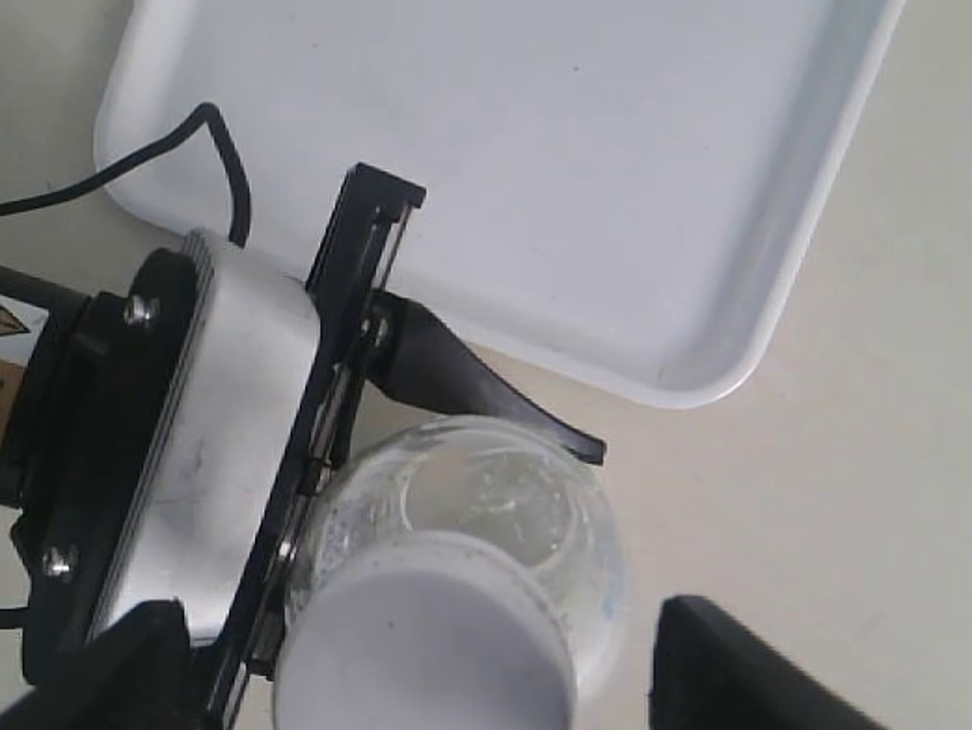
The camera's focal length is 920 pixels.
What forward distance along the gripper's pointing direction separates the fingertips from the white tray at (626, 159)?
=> 24.6 cm
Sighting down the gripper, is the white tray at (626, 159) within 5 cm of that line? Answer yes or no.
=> no
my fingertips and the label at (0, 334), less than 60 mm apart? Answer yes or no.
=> no
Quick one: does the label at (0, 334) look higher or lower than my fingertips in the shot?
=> higher
